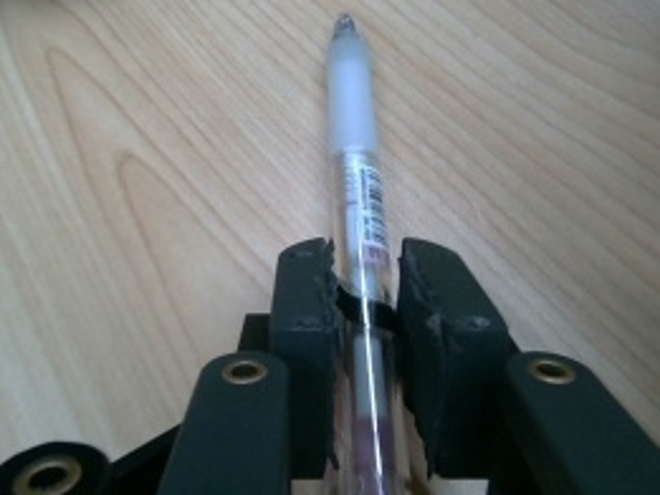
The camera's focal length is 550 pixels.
Prompt: How far is pixel x=292, y=170 from where the picture was taken? Reply in plain English.
Response: Approximately 13 centimeters.

Prompt: How far is pixel x=314, y=281 from where the picture was taken? Reply in plain English.
Response: Approximately 8 centimeters.

Prompt: How far is pixel x=600, y=364 from where the picture was taken? Reply in plain English.
Response: Approximately 11 centimeters.

Prompt: How far is pixel x=165, y=56 from where the picture was taken? Reply in plain English.
Response: Approximately 15 centimeters.

